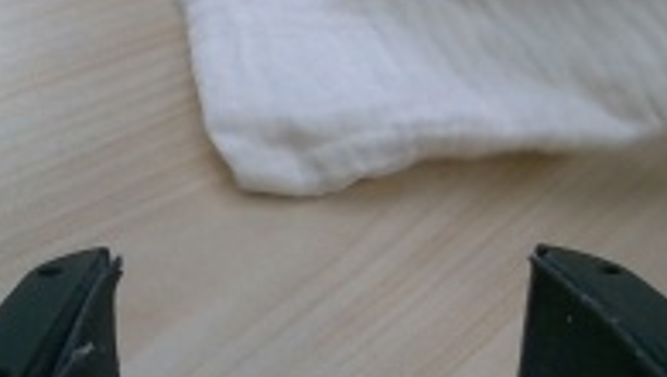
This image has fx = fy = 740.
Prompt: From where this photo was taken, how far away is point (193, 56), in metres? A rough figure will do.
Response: 0.23 m

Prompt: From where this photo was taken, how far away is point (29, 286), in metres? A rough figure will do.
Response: 0.09 m

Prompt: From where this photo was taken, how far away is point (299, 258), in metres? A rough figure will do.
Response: 0.18 m

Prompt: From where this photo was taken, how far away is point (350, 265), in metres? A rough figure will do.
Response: 0.19 m

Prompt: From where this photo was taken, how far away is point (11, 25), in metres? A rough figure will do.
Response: 0.21 m

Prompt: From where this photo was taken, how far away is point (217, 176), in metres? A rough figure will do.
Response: 0.19 m

